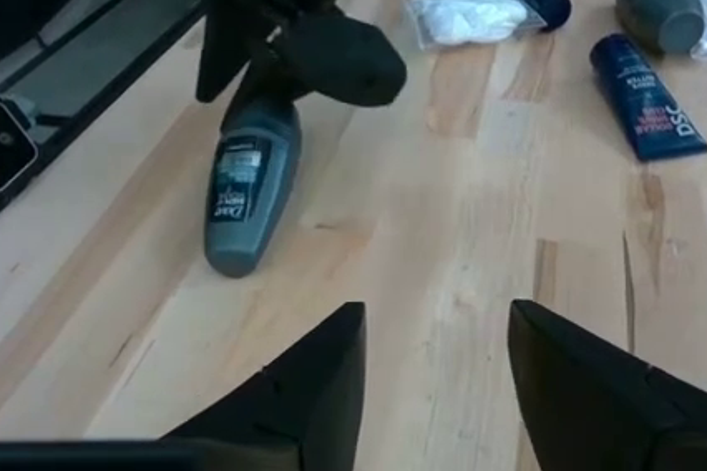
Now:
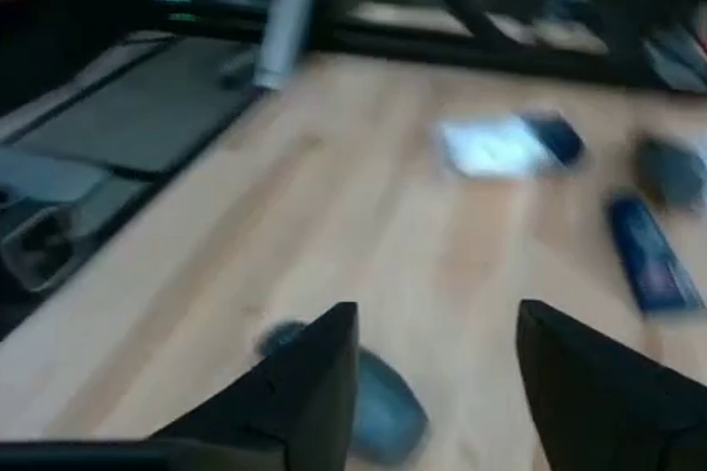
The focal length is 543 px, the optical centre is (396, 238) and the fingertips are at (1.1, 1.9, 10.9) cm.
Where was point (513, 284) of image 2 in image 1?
[497, 141]
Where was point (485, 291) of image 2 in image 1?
[468, 148]
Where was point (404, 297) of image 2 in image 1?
[382, 165]
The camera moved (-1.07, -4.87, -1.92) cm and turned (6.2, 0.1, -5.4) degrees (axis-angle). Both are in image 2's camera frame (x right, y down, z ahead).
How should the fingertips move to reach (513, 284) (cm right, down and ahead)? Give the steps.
Same point in image 1: (497, 141)
Lens distortion: small
Corrected for the turn = (497, 141) rotated by (-6.2, -0.1, 5.4) degrees = (501, 210)
Shift in y = 210 - 284 = -74 px
Pixels from centre = 210 - 238 = -28 px
Depth = (focal length * move down - pixels from centre * move ahead) / shift = (543 * (-4.87) - (-28) * (-1.92)) / (-74) = (-2644.41 - 53.76) / (-74) = -2698.17 / (-74) = 36.5 cm
Right of the camera = (x - centre x) * depth / focal length = (513 - 396) * 36.5 / 543 = 7.9 cm
Down from the camera = (y - centre y) * depth / focal length = (284 - 238) * 36.5 / 543 = 3.1 cm
From the fingertips = (right, down, depth) - fingertips = (7.9, 3.1, 36.5) - (1.1, 1.9, 10.9) = (6.8, 1.2, 25.6) cm
Between the fingers? no
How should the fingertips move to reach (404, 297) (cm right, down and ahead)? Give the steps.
Same point in image 1: (382, 165)
Lens distortion: small
Corrected for the turn = (382, 165) rotated by (-6.2, -0.1, 5.4) degrees = (385, 223)
Shift in y = 223 - 297 = -74 px
Pixels from centre = 223 - 238 = -15 px
Depth = (focal length * move down - pixels from centre * move ahead) / shift = (543 * (-4.87) - (-15) * (-1.92)) / (-74) = (-2644.41 - 28.8) / (-74) = -2673.21 / (-74) = 36.1 cm
Right of the camera = (x - centre x) * depth / focal length = (404 - 396) * 36.1 / 543 = 0.5 cm
Down from the camera = (y - centre y) * depth / focal length = (297 - 238) * 36.1 / 543 = 3.9 cm
From the fingertips = (right, down, depth) - fingertips = (0.5, 3.9, 36.1) - (1.1, 1.9, 10.9) = (-0.6, 2.0, 25.2) cm
Between the fingers? no
